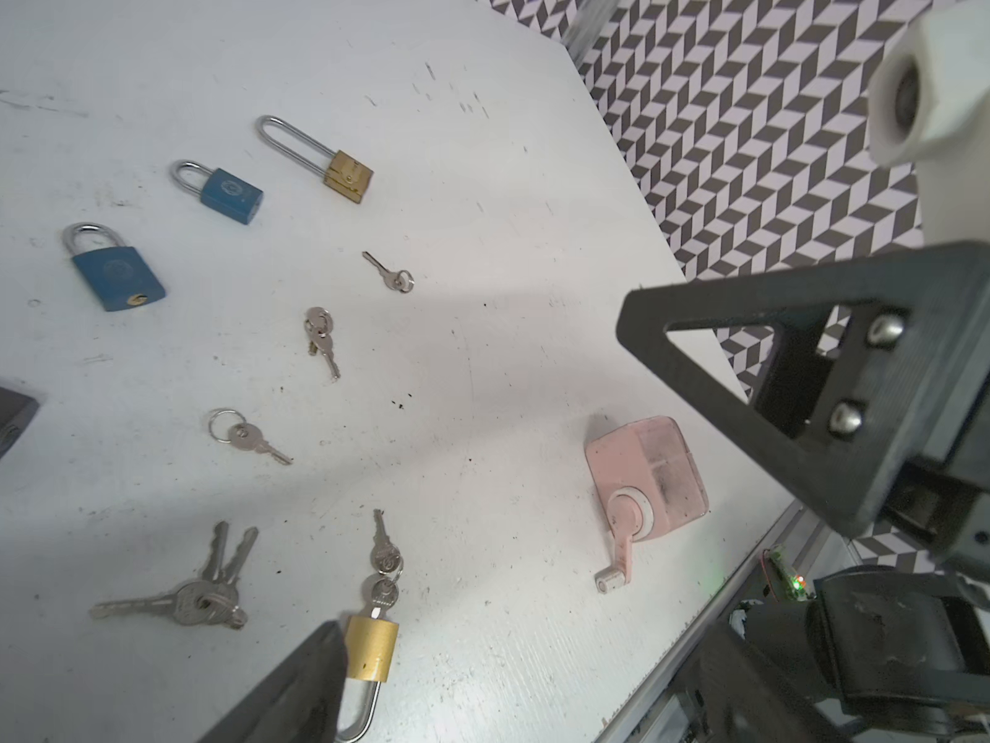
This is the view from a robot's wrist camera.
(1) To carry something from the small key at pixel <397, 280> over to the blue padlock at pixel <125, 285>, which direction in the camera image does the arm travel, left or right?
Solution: left
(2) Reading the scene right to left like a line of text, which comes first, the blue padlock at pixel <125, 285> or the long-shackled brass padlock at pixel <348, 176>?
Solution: the long-shackled brass padlock
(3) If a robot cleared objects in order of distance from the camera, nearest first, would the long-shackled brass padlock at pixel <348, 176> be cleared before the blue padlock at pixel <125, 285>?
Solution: no
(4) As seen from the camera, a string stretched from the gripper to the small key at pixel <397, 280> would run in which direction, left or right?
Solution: left
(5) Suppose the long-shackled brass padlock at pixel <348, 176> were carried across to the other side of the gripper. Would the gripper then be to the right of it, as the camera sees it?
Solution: no
